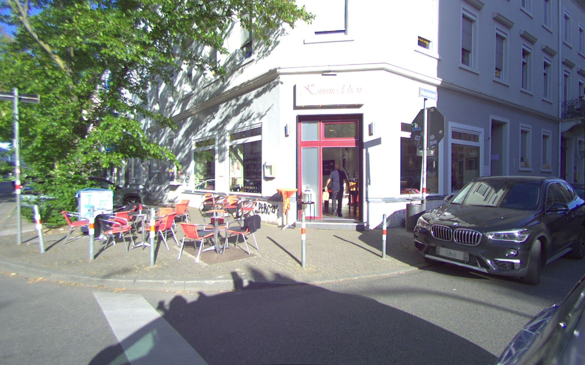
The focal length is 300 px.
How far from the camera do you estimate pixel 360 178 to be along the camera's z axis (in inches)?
355

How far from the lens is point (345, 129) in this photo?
11.9 m

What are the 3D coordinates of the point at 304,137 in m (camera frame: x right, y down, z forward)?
(0.50, -1.25, 9.32)

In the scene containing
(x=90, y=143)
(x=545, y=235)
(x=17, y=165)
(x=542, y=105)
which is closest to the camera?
(x=545, y=235)

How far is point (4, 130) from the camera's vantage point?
837 cm

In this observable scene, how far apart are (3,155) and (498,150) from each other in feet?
58.0

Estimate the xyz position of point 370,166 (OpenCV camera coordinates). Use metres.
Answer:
(2.35, -0.35, 8.73)

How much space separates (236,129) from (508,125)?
11.7 meters

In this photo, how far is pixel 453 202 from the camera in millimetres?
5873

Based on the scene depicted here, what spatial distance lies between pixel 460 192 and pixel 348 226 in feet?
10.1

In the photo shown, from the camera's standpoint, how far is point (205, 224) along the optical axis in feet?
20.8

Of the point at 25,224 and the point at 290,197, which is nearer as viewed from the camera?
the point at 290,197

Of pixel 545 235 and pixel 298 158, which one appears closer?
pixel 545 235

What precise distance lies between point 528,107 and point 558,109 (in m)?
4.34

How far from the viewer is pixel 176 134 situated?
1610 cm

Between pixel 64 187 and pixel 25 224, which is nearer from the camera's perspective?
pixel 64 187

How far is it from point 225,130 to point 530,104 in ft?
44.7

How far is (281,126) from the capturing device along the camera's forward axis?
9.11m

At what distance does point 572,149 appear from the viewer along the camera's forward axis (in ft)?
58.7

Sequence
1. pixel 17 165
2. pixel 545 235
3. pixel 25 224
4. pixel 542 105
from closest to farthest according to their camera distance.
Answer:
pixel 545 235, pixel 17 165, pixel 25 224, pixel 542 105

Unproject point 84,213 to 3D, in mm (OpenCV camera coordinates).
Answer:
(-5237, 836, 7745)

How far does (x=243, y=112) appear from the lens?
35.4ft

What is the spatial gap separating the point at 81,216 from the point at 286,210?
207 inches
